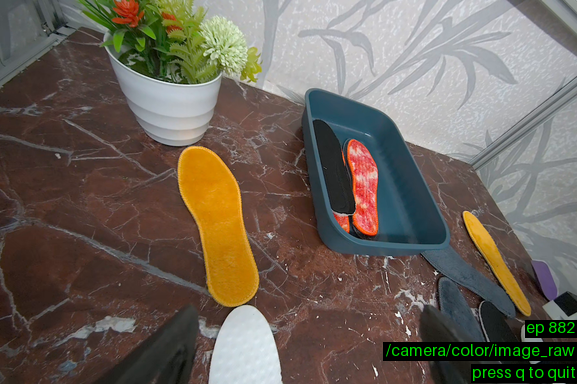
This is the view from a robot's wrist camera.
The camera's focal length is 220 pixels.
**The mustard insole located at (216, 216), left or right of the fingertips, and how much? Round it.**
13 centimeters left

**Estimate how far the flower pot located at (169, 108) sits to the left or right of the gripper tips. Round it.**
18 centimeters left

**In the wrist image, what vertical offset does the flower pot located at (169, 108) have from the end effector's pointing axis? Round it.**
5 centimeters up

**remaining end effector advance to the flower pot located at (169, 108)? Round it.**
~23 centimeters

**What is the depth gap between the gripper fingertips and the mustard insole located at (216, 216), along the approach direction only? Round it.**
~20 centimeters

